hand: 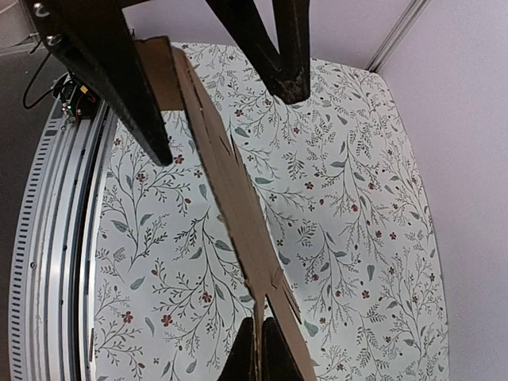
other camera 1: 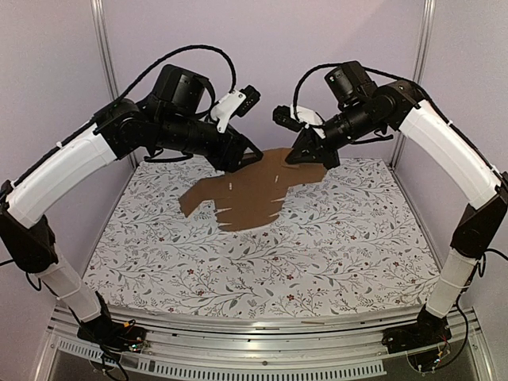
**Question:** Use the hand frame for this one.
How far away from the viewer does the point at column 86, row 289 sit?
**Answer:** ~14.0 inches

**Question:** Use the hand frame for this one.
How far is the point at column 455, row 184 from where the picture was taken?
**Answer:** ~19.3 inches

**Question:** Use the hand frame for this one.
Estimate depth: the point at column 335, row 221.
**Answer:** ~19.6 inches

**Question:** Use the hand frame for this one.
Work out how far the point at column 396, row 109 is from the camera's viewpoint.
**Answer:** ~26.9 inches

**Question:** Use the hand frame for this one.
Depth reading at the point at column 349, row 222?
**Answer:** ~19.8 inches

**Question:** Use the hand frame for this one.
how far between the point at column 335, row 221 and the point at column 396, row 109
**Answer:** ~16.8 inches

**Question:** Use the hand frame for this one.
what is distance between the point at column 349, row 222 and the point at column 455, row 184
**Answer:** ~10.7 inches

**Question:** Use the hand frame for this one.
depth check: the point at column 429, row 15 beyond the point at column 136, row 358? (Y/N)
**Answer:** Y

